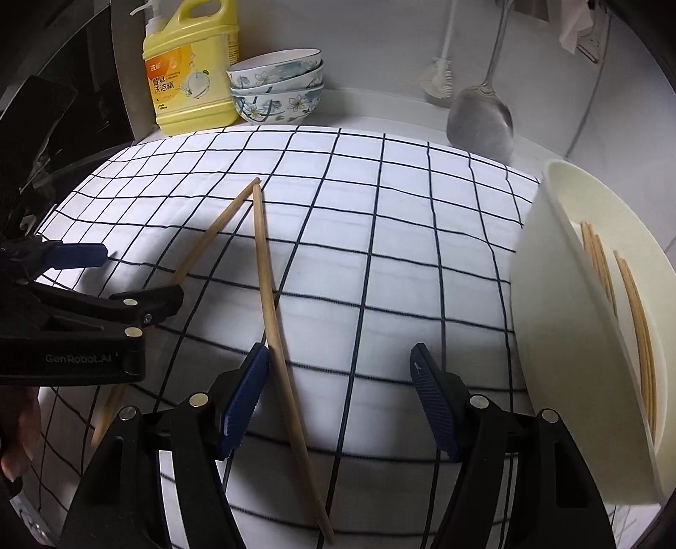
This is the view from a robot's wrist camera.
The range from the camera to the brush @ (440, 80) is 0.264 metres.
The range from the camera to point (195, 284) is 0.144 metres.
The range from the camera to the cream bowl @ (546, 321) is 0.095 metres.
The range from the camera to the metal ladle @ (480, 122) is 0.240 metres.
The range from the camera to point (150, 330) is 0.122 metres.
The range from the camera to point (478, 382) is 0.117 metres.
